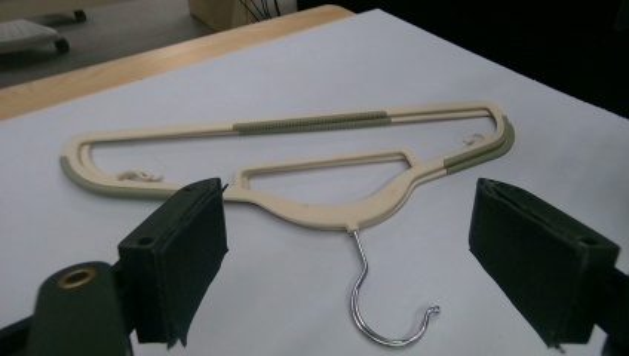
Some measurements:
* **depth reading for the point at (447, 135) (inches):** 13
* **camera proximity the point at (321, 252) vs the point at (453, 119):** point at (321, 252)
* **depth reading for the point at (313, 103) (inches):** 13
* **depth reading for the point at (58, 77) (inches):** 14
* **shallower of the point at (229, 235) and the point at (149, 144):** point at (229, 235)
